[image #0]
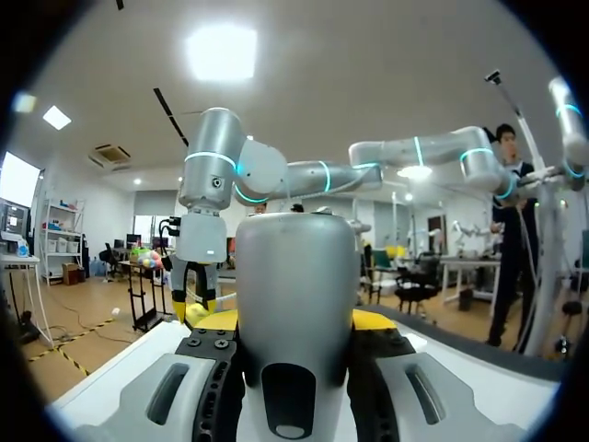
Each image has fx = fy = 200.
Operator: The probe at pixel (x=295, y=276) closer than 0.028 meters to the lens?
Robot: nope
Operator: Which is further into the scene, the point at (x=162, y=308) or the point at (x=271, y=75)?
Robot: The point at (x=162, y=308) is farther.
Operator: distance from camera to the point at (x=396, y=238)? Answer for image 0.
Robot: It's 4.547 meters away.
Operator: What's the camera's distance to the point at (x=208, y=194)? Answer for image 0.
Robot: 0.277 meters, roughly.
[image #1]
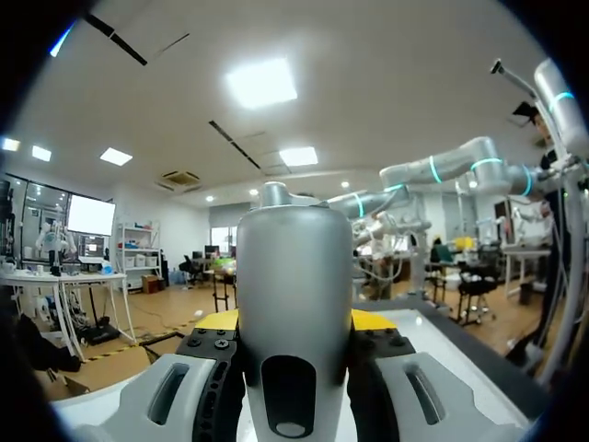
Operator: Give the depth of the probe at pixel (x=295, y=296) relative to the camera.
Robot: Maybe 0.066 meters.
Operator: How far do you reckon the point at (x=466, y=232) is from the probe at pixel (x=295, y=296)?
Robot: About 5.188 meters.
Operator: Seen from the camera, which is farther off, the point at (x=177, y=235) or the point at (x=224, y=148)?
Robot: The farther one is the point at (x=177, y=235).
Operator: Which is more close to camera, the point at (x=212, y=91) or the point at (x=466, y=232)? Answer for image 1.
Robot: the point at (x=212, y=91)
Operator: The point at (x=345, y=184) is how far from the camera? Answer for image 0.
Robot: 0.524 meters from the camera.
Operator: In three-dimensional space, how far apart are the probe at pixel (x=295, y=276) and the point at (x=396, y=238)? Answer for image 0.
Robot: Straight line: 5.127 meters.
